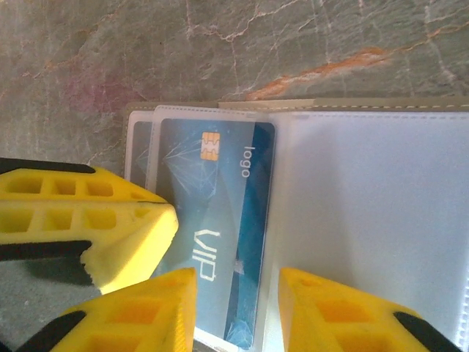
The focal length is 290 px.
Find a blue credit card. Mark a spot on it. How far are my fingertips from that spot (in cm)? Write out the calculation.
Where the fingertips would meet: at (238, 281), depth ≈ 9.3 cm
Blue credit card: at (214, 175), depth ≈ 11.4 cm
Forward = object depth - fingertip depth = 11.4 - 9.3 = 2.1 cm
Right of the fingertips ≈ -1.0 cm
Down from the fingertips ≈ -3.4 cm
Total distance = sqrt(forward^2 + right^2 + down^2) = sqrt(2.1^2 + (-1.0)^2 + (-3.4)^2) = 4.1 cm
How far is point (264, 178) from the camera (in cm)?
10.5
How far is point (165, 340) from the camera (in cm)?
5.6
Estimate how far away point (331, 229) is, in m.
0.094
